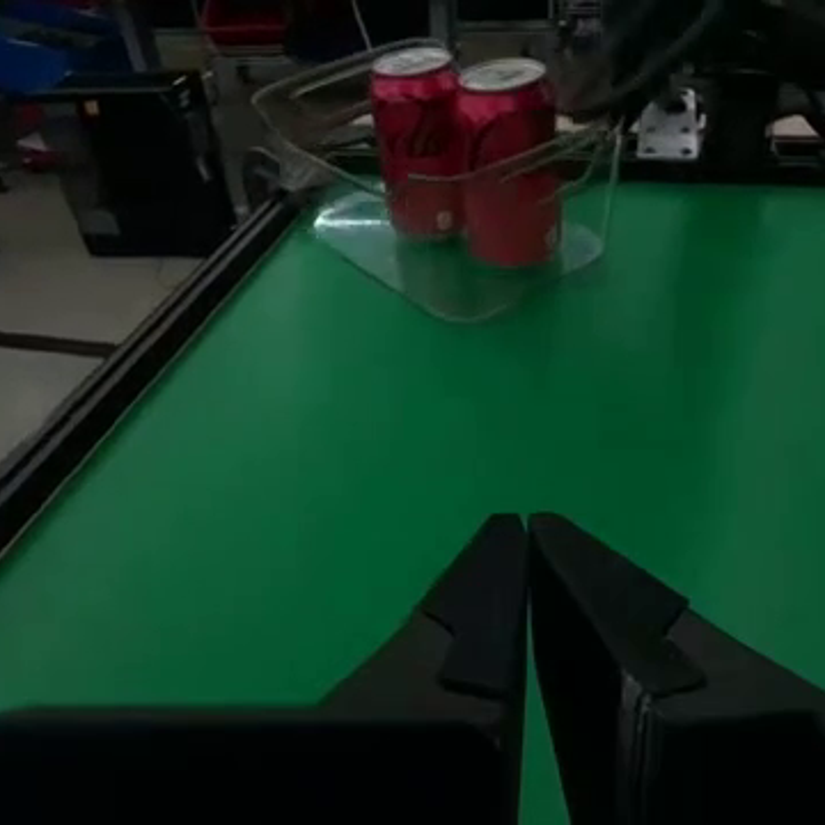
Q: I'm curious how wide the red can seen at (415, 81) is.
A: Around 5.2 cm across.
